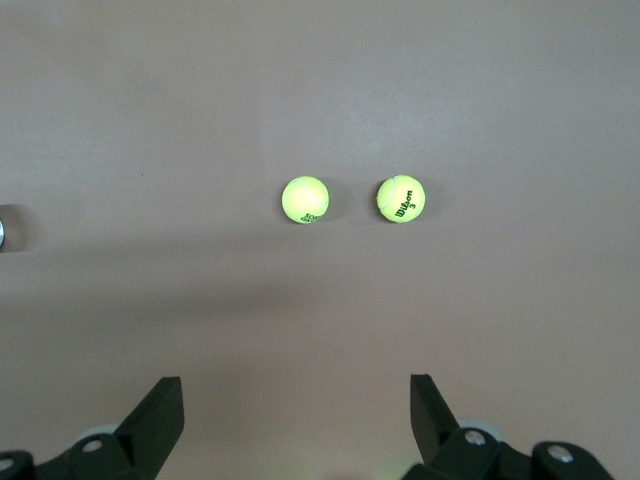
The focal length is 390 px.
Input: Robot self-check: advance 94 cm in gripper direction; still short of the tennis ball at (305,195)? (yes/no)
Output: No
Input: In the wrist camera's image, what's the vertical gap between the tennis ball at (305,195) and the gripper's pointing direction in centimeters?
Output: up by 8.0
